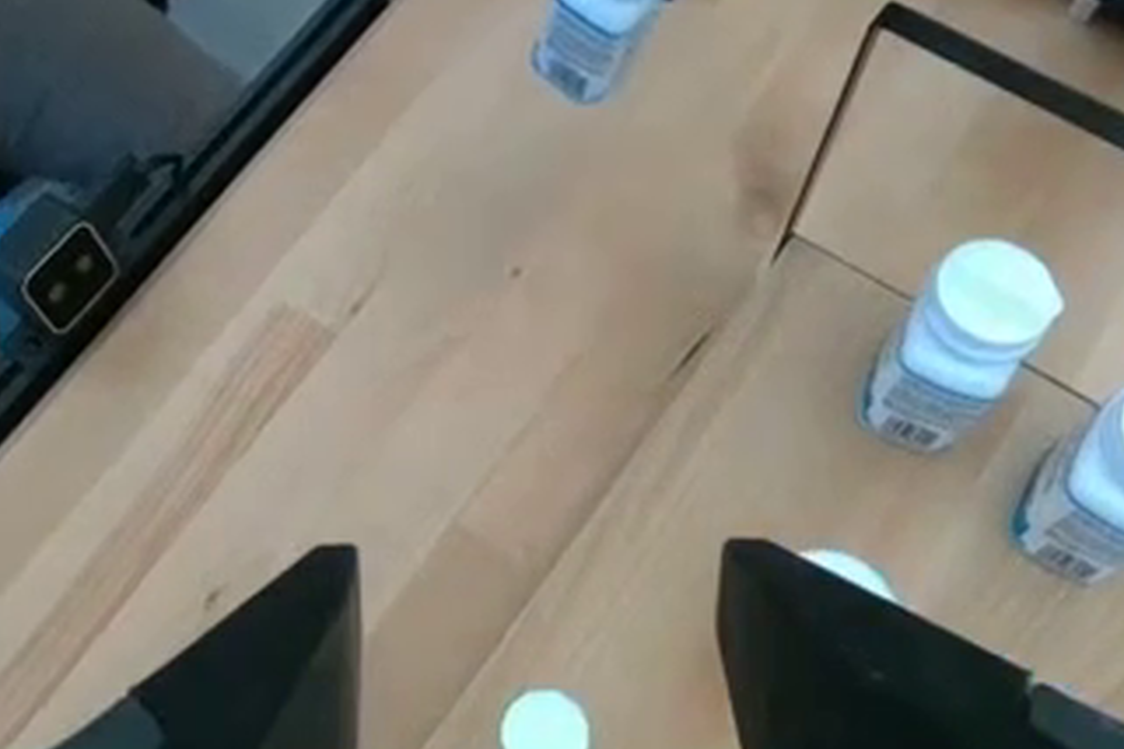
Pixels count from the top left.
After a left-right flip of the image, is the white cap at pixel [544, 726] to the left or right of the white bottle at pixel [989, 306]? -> Right
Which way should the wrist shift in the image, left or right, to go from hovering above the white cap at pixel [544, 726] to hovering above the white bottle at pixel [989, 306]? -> Right
